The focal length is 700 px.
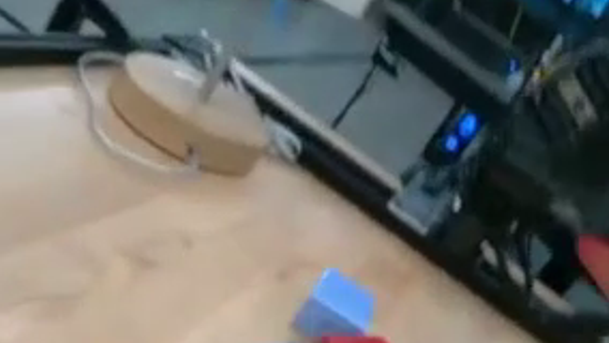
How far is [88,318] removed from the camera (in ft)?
1.215

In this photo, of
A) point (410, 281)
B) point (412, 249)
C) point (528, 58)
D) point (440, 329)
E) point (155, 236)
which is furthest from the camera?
point (528, 58)

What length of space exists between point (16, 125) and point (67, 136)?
35 millimetres

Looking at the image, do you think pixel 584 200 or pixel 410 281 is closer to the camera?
pixel 584 200

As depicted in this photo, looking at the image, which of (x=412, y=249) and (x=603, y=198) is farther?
(x=412, y=249)

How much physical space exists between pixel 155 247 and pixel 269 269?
0.092 m

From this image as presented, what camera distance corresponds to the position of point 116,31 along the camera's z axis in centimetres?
69.0

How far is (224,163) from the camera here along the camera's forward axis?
0.607 metres

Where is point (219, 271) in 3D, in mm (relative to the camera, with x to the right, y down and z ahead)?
(-56, 68, 477)

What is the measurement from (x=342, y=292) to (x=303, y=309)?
0.034 m

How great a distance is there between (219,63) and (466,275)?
317 millimetres

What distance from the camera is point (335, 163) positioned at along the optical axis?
749 mm

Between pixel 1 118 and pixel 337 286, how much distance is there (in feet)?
0.823

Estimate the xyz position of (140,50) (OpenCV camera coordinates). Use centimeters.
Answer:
(-15.3, -11.3, 70.4)

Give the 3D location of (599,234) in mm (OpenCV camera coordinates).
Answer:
(140, 29, 314)

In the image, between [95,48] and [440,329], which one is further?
[95,48]

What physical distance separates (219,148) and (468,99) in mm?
644

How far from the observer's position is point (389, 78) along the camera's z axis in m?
1.322

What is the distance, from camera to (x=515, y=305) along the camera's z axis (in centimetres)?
68.8

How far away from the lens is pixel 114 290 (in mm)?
400

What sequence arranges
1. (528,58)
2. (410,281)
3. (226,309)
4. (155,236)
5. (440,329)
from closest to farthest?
(226,309), (155,236), (440,329), (410,281), (528,58)

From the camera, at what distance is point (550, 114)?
36.5 cm

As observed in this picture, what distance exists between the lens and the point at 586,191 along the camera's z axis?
330mm
